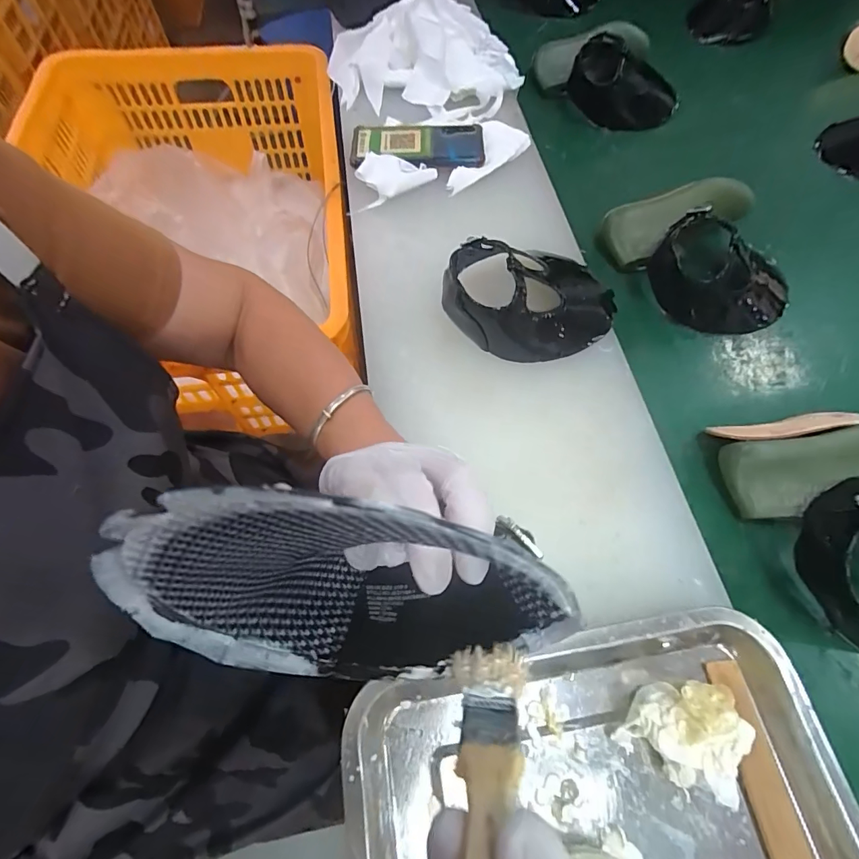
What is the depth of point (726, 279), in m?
0.439
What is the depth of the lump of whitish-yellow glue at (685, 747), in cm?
26.6
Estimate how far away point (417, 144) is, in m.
0.541
